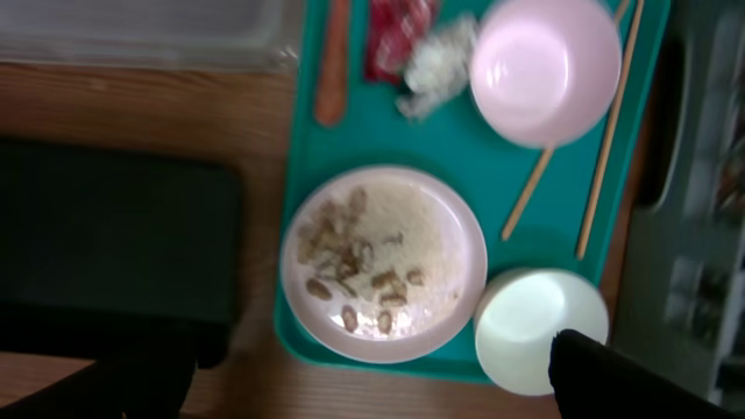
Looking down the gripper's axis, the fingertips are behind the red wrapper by 26.2cm.
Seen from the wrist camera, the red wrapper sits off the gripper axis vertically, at 6.9cm up.
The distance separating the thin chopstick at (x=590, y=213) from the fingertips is 33.7cm.
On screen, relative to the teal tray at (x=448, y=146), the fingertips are lower.
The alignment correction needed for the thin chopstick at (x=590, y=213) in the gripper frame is 20.7cm right and 8.8cm down.
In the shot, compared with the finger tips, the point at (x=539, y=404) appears lower.
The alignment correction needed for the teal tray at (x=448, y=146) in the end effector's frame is 6.9cm right and 2.7cm down.
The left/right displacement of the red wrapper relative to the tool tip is 3.0cm right.
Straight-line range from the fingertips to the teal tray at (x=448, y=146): 27.5cm.
